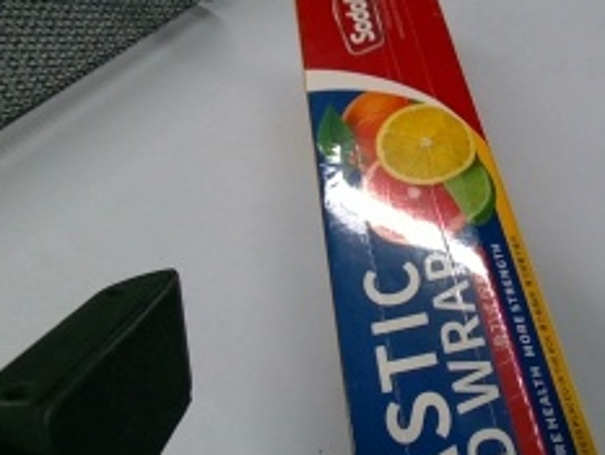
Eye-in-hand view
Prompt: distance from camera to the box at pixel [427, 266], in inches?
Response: roughly 5.5 in

